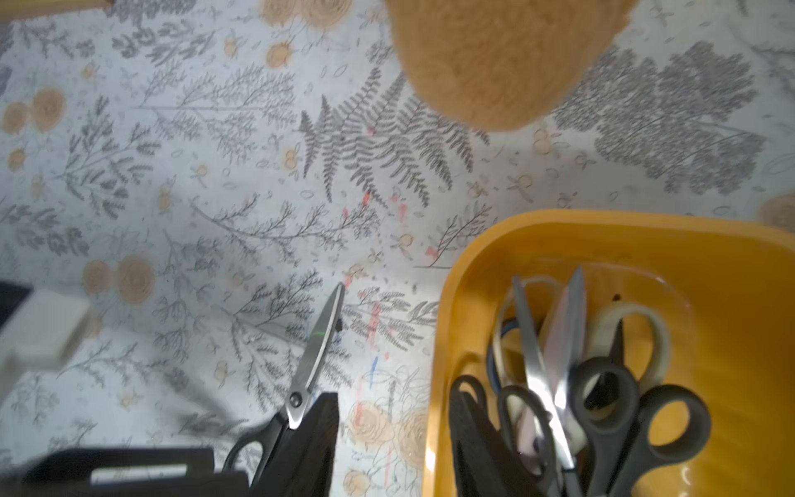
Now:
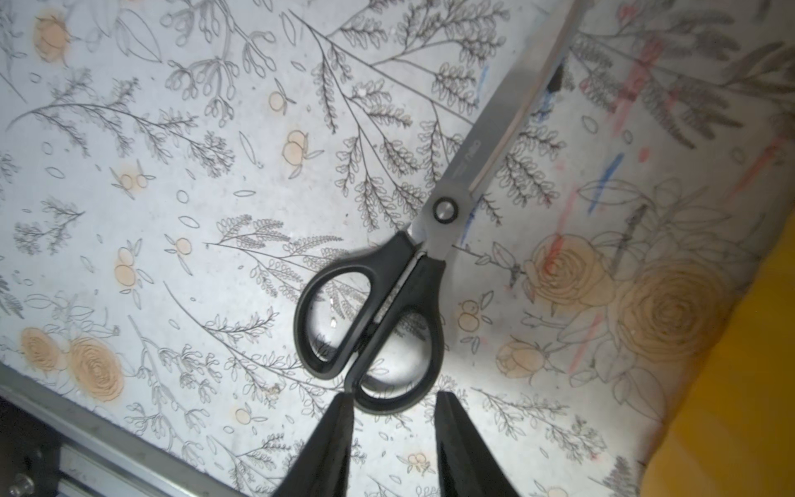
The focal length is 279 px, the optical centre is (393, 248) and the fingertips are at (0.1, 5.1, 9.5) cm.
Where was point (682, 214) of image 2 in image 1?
[412, 383]
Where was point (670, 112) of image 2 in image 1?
[391, 335]
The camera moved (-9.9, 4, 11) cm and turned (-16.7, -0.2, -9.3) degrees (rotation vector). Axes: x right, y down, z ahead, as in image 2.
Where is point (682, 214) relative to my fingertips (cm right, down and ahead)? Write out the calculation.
Same point in image 1: (412, 383)
Lens distortion: small
Without the rotation = (412, 383) rotated by (16.7, 0.2, 9.3) degrees = (397, 294)
Disparity in x = 397 - 682 = -285 px
Pixels from centre = 397 - 393 = 4 px
Depth = (focal length * move right - pixels from centre * move ahead) / disparity = (279 * (-9.9) - 4 * 11) / (-285) = (-2762.1 - 44) / (-285) = -2806.1 / (-285) = 9.8 cm
Right of the camera = (x - centre x) * depth / focal length = (682 - 393) * 9.8 / 279 = 10.2 cm
Down from the camera = (y - centre y) * depth / focal length = (214 - 248) * 9.8 / 279 = -1.2 cm
From the fingertips = (right, down, depth) - fingertips = (10.2, -1.2, 9.8) - (0.1, 5.1, 9.5) = (10.1, -6.3, 0.3) cm
Between the fingers? no
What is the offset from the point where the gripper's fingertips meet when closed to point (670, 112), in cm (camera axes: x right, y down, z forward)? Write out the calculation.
Same point in image 1: (391, 335)
Lens distortion: small
Without the rotation = (391, 335) rotated by (16.7, 0.2, 9.3) degrees = (385, 250)
Disparity in x = 385 - 670 = -285 px
Pixels from centre = 385 - 393 = -8 px
Depth = (focal length * move right - pixels from centre * move ahead) / disparity = (279 * (-9.9) - (-8) * 11) / (-285) = (-2762.1 - (-88)) / (-285) = -2674.1 / (-285) = 9.4 cm
Right of the camera ≈ 9.3 cm
Down from the camera ≈ -4.3 cm
From the fingertips = (right, down, depth) - fingertips = (9.3, -4.3, 9.4) - (0.1, 5.1, 9.5) = (9.2, -9.4, -0.1) cm
Between the fingers? no
